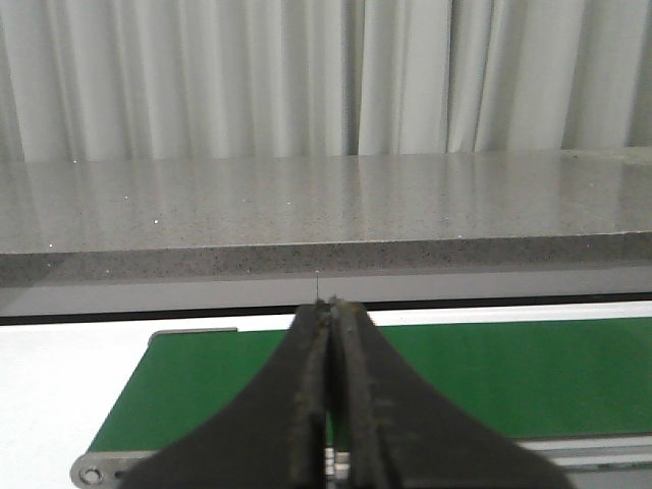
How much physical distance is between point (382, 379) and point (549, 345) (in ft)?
1.290

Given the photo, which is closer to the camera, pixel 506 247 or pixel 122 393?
pixel 122 393

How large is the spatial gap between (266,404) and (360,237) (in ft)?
1.766

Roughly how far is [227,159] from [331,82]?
27.8 cm

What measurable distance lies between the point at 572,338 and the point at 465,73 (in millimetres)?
694

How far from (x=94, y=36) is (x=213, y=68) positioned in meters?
0.235

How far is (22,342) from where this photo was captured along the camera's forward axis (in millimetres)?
581

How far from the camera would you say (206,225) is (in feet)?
2.179

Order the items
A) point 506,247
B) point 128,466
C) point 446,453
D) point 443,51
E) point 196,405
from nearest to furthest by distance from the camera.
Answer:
point 446,453
point 128,466
point 196,405
point 506,247
point 443,51

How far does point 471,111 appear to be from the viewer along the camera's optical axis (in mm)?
1021

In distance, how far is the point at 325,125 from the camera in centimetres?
104.2

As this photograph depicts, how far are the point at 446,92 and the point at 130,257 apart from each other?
70.8 cm

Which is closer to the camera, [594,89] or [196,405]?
[196,405]

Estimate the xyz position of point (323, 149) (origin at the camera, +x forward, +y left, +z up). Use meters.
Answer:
(1.065, 0.007, 0.155)

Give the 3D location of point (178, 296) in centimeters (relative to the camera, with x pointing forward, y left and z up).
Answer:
(62.9, 18.6, -9.4)

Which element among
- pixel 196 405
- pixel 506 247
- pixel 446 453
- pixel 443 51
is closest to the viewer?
pixel 446 453

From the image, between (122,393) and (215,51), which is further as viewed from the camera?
(215,51)

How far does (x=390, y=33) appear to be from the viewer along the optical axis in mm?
986

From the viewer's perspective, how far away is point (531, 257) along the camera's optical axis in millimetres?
612

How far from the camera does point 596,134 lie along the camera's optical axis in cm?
106.3

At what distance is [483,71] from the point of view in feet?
3.296

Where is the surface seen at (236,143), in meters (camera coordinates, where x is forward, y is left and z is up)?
(1.052, 0.189, 0.166)

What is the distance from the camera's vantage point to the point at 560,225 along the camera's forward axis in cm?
63.3
